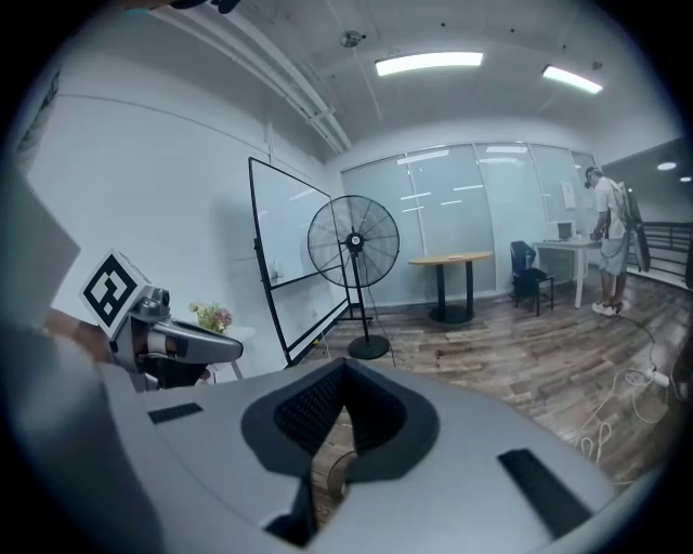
Range to point [384, 198]?
2.40 metres
Range to point [259, 274]?
1.23 metres
Range to point [201, 238]?
0.81 metres
